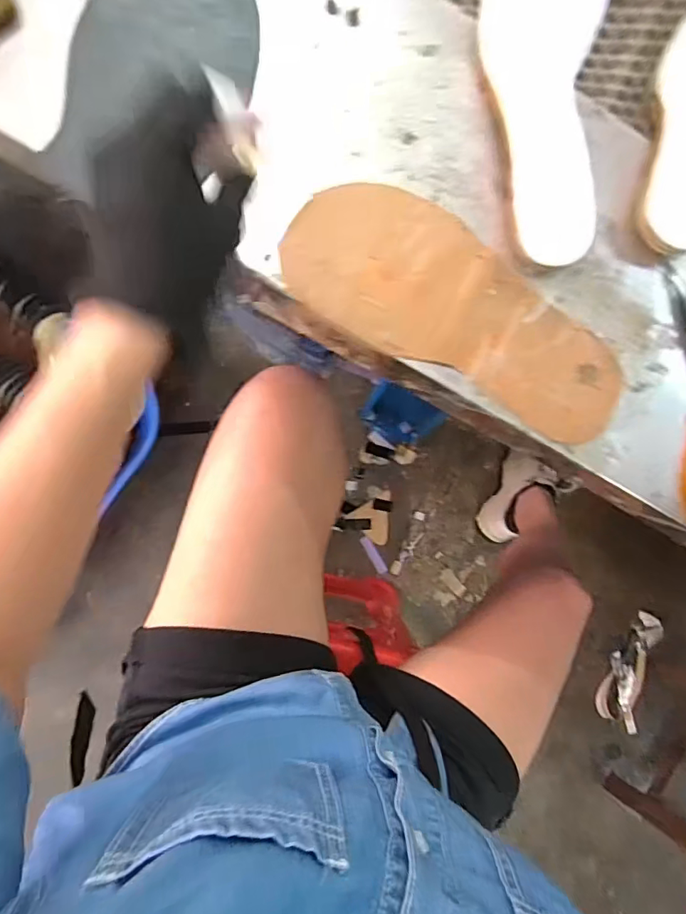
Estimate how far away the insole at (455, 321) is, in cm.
35.4
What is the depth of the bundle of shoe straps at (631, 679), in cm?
114.6
